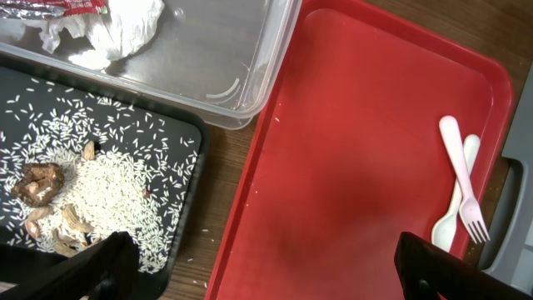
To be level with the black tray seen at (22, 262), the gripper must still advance 11 centimeters.
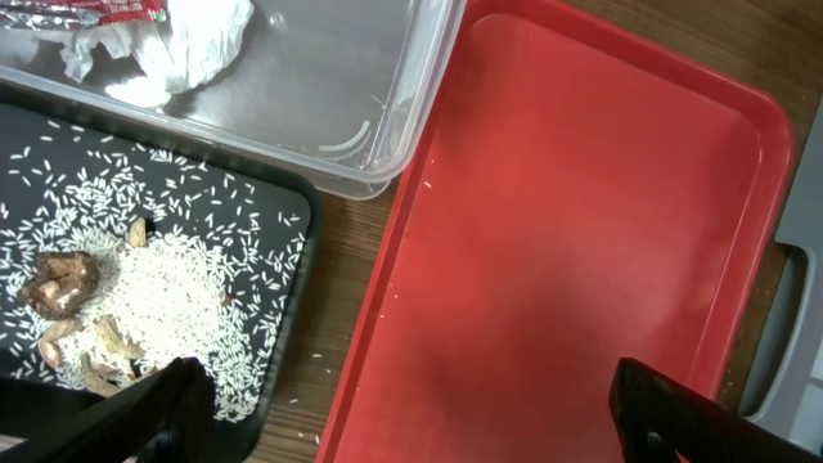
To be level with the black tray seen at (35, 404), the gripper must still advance 11 centimeters.
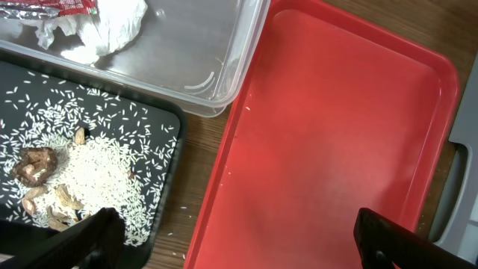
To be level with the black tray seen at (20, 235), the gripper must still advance 11 centimeters.
